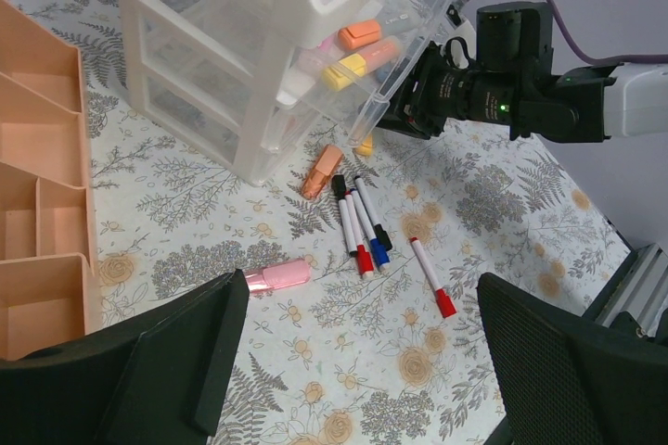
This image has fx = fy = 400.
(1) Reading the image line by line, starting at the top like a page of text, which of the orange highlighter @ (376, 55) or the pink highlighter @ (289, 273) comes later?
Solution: the pink highlighter
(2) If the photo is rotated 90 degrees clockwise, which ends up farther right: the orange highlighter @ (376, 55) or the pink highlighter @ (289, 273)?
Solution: the orange highlighter
